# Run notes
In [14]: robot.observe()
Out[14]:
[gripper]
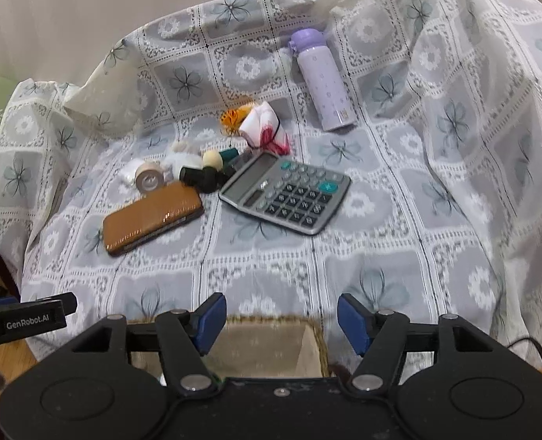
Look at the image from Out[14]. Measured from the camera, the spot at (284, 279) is 29.0 cm away.
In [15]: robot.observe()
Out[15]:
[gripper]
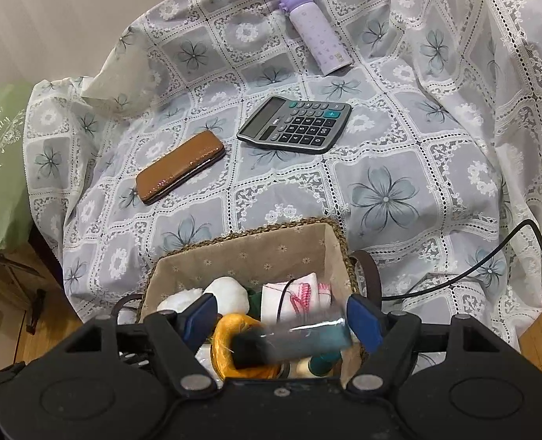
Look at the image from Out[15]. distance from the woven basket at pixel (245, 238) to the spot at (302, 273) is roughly 8.1 cm
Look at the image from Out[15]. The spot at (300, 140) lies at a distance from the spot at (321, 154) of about 4.0 cm.
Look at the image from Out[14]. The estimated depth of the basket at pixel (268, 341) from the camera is 27.8 cm.
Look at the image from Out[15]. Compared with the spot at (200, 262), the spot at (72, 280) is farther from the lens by 5.4 cm.
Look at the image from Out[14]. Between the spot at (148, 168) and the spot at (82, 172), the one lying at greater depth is the spot at (82, 172).
